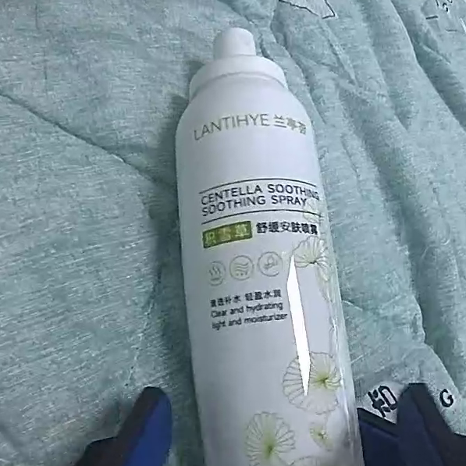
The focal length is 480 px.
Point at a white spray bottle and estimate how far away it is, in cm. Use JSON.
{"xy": [277, 320], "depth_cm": 12.0}
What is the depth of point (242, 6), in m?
0.19
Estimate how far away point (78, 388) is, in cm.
11.5
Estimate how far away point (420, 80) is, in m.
0.26
